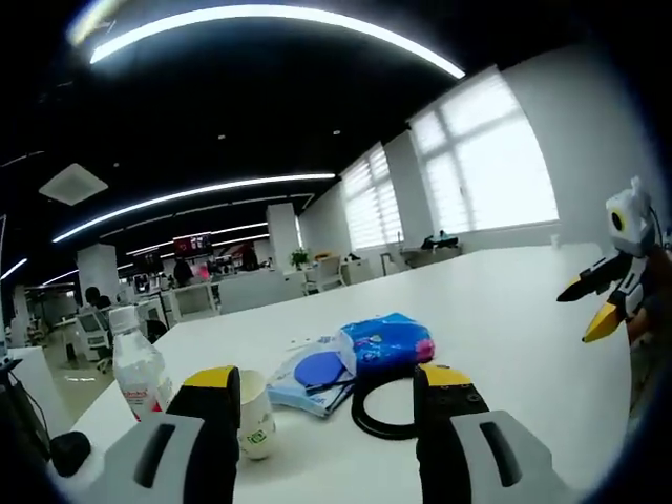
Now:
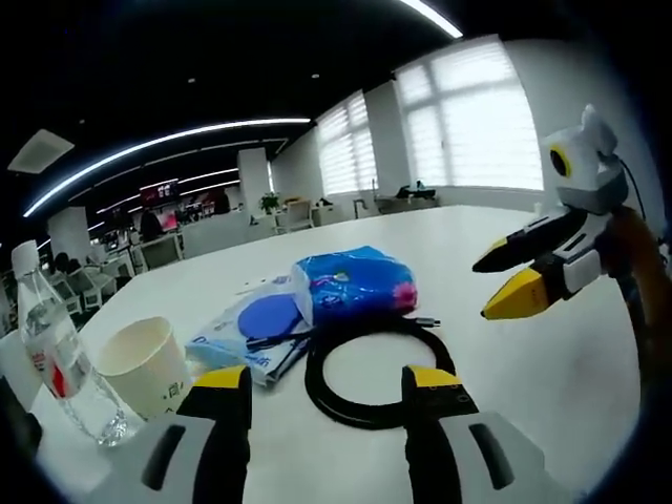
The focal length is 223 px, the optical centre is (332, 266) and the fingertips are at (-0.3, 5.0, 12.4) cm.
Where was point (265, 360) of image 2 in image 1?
[321, 400]
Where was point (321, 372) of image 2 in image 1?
[363, 405]
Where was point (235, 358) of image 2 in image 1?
[298, 398]
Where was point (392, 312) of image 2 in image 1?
[414, 363]
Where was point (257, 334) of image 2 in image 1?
[312, 382]
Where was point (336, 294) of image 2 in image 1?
[373, 352]
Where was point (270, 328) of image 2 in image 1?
[321, 377]
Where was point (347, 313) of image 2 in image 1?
[381, 365]
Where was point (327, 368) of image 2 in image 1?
[367, 403]
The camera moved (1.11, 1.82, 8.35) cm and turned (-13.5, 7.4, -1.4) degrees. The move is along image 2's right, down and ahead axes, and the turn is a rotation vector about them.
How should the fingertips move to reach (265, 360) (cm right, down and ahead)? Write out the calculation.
Same point in image 1: (321, 400)
Lens distortion: too large to triangulate
Estimated depth ≈ 18.2 cm
Right of the camera ≈ -6.1 cm
Down from the camera ≈ 8.5 cm
Offset = (right, down, depth) − fingertips = (-6.1, 8.5, 18.2) − (-0.3, 5.0, 12.4) = (-5.8, 3.5, 5.8) cm
Between the fingers? no
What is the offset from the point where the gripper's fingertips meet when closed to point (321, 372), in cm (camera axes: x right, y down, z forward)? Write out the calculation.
Same point in image 1: (363, 405)
Lens distortion: too large to triangulate
Estimated depth ≈ 17.5 cm
Right of the camera ≈ -0.9 cm
Down from the camera ≈ 9.0 cm
Offset = (right, down, depth) − fingertips = (-0.9, 9.0, 17.5) − (-0.3, 5.0, 12.4) = (-0.6, 4.0, 5.1) cm
Between the fingers? no
